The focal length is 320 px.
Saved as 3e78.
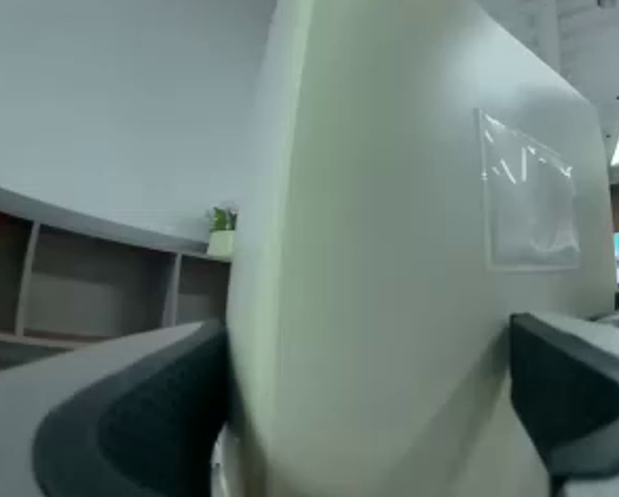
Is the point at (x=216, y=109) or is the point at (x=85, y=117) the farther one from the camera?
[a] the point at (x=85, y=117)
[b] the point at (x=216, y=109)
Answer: [b] the point at (x=216, y=109)
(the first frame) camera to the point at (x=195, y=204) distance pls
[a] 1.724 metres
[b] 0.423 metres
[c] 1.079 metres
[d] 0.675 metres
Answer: [c] 1.079 metres
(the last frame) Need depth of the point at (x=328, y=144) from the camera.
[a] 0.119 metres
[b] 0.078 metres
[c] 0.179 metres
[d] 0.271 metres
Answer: [b] 0.078 metres
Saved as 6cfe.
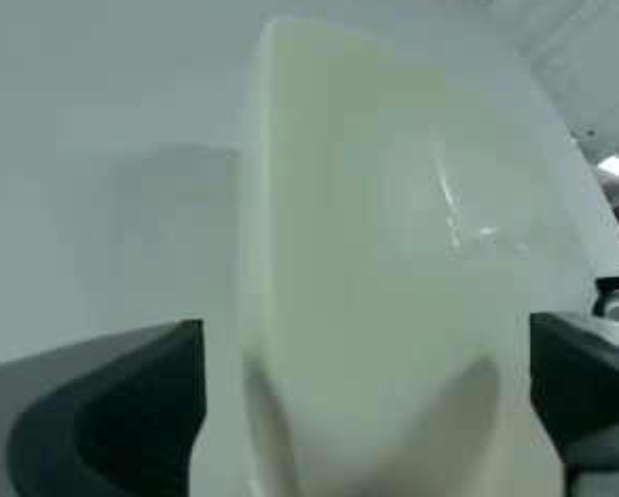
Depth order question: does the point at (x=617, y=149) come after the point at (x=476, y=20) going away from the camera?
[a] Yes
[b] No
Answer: [a] Yes
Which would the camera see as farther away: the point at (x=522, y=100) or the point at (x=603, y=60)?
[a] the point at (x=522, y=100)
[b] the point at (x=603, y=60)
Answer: [b] the point at (x=603, y=60)
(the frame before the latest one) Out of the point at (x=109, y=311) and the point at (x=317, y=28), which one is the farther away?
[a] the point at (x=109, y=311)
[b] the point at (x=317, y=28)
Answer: [a] the point at (x=109, y=311)
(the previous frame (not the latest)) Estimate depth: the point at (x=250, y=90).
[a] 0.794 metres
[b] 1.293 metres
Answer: [b] 1.293 metres
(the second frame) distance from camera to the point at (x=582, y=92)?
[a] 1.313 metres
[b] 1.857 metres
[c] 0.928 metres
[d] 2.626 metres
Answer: [b] 1.857 metres
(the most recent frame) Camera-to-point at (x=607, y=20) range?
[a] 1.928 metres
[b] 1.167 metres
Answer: [b] 1.167 metres
